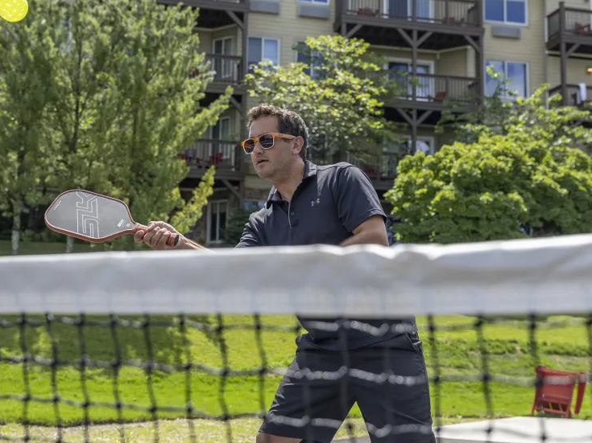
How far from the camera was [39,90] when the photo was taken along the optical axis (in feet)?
43.6

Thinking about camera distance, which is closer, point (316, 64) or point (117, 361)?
point (117, 361)

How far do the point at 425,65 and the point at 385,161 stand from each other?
16.0 feet

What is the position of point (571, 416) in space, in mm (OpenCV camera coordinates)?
(3437, 2442, 9418)

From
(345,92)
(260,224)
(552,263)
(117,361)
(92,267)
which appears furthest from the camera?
(345,92)

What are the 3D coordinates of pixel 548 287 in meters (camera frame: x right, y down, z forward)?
(0.69, 0.18, 2.07)

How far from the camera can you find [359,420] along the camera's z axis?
8.84 metres

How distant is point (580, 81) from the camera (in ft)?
85.0

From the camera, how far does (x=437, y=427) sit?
10.1ft

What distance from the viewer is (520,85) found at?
83.8 feet

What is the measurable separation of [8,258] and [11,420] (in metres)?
5.37

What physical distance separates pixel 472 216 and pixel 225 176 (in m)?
7.84

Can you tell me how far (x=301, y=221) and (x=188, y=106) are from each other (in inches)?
429

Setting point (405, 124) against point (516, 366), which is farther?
point (405, 124)

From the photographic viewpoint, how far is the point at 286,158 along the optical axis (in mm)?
3850

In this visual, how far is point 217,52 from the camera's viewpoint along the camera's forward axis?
23.8m

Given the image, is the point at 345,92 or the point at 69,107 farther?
the point at 345,92

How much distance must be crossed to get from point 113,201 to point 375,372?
1.63 metres

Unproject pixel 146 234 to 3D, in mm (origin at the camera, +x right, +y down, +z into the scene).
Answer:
(-706, 61, 3573)

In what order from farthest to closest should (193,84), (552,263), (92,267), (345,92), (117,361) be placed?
(345,92) > (193,84) > (117,361) > (92,267) > (552,263)

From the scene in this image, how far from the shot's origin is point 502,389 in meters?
11.7

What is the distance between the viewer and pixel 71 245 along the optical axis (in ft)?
48.0

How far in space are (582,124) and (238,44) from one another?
11606mm
